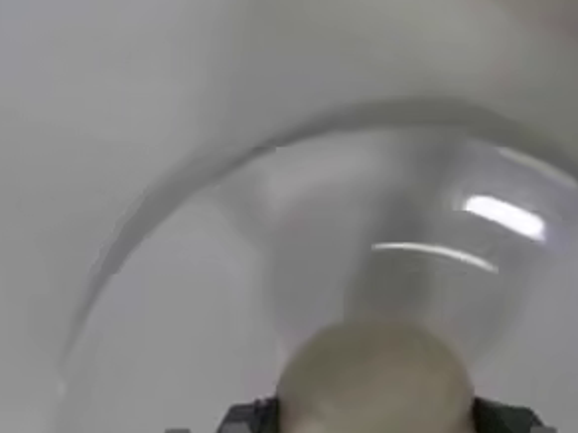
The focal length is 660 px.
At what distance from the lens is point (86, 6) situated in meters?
0.334

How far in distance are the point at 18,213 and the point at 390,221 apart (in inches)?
6.93

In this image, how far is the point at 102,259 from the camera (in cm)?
32.2

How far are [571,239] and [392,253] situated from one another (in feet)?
0.279

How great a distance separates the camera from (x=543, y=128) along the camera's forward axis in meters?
0.325

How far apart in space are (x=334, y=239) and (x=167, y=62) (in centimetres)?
11.8

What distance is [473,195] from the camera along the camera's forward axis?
304 millimetres

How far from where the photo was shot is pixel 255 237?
0.997 ft

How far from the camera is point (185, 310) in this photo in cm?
30.4

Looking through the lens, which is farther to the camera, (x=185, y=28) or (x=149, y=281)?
(x=185, y=28)

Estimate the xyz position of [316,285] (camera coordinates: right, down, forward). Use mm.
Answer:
(14, 33, 311)

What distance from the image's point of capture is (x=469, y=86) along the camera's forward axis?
32.7 cm

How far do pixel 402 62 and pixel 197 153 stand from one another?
0.361 feet

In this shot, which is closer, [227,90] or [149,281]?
[149,281]

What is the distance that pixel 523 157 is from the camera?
0.297 meters

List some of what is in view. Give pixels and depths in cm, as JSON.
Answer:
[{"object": "plate", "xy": [181, 350], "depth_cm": 30.5}]

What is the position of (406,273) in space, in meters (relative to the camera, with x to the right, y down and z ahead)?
(0.057, 0.027, 0.311)
